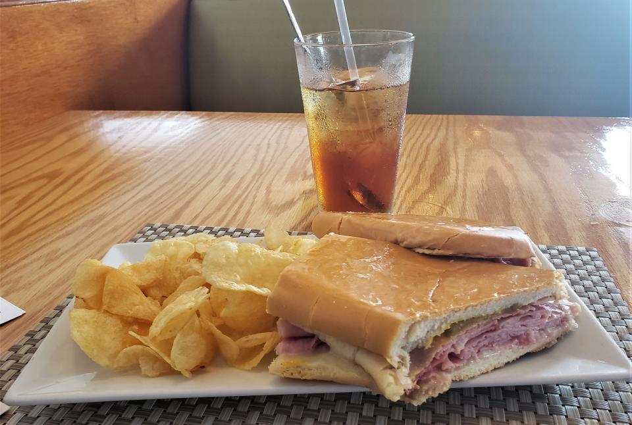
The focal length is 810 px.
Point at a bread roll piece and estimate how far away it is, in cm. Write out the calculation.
Position in the image: (430, 233)
Edge pixels: (314, 219), (531, 247)
Size in the image = √((531 − 314)² + (247 − 219)²) = 219 px
Actual size ≈ 12.7 cm
Distance from the camera = focal length × actual size / size in the image = 810 × 12.7 / 219 = 47.0 cm
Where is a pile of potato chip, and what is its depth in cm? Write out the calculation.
Position in the image: (182, 304)
Edge pixels: (72, 329), (315, 243)
Size in the image = √((315 − 72)² + (329 − 243)²) = 258 px
Actual size ≈ 14.8 cm
Distance from the camera = focal length × actual size / size in the image = 810 × 14.8 / 258 = 46.5 cm
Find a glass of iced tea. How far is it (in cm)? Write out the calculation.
Position in the image: (355, 114)
Edge pixels: (355, 31), (355, 210)
Size in the image = 210 − 31 = 179 px
Actual size ≈ 12.5 cm
Distance from the camera = focal length × actual size / size in the image = 810 × 12.5 / 179 = 56.6 cm
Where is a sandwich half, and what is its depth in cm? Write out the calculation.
Position in the image: (409, 316)
Edge pixels: (270, 313), (578, 310)
Size in the image = √((578 − 270)² + (313 − 310)²) = 308 px
Actual size ≈ 16.4 cm
Distance from the camera = focal length × actual size / size in the image = 810 × 16.4 / 308 = 43.1 cm
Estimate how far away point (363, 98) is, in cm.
54.8
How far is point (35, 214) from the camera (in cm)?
66.6
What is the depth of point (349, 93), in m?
0.546
